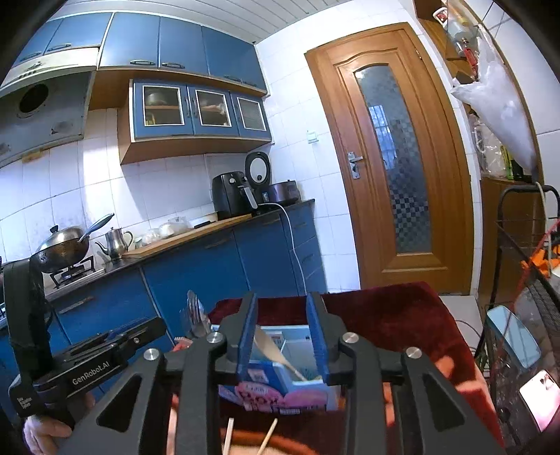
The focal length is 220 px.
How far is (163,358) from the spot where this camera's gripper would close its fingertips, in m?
0.078

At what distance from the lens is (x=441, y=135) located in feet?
2.930

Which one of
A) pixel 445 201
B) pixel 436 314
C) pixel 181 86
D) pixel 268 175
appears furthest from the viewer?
pixel 268 175

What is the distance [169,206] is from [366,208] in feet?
4.183

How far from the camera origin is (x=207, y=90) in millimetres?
1071

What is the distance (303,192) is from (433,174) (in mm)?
955

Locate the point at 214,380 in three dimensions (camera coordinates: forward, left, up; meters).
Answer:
(0.064, 0.024, -0.050)

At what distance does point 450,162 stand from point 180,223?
161.3 cm

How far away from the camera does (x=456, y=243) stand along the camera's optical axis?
3.365 ft

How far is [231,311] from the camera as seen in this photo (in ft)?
1.801

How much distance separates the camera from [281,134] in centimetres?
153.2

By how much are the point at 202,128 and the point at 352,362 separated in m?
1.316

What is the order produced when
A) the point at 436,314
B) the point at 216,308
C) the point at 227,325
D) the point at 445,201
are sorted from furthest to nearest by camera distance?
the point at 445,201, the point at 216,308, the point at 436,314, the point at 227,325

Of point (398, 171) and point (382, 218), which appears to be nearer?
point (398, 171)

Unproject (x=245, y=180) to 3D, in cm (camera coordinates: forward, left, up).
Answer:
(128.1, 21.9, 39.1)

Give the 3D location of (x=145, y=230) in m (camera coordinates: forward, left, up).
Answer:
(1.083, 0.794, 0.077)

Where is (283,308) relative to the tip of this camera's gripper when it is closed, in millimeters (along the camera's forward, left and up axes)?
(382, -6, -124)

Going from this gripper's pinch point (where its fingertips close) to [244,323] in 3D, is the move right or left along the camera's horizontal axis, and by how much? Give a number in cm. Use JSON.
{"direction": "left", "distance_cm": 1.8}

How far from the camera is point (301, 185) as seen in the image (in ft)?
5.193

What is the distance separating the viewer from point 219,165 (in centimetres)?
152.9

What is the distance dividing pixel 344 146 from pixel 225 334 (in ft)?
4.727

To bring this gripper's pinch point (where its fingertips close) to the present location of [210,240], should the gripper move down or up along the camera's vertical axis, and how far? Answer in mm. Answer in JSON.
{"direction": "up", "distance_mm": 46}

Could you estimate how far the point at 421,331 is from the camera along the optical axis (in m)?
0.286

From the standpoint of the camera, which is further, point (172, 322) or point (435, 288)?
point (435, 288)

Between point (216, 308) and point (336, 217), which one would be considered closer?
point (216, 308)

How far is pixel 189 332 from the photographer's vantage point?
0.261 metres

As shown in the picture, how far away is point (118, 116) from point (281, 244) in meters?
1.324
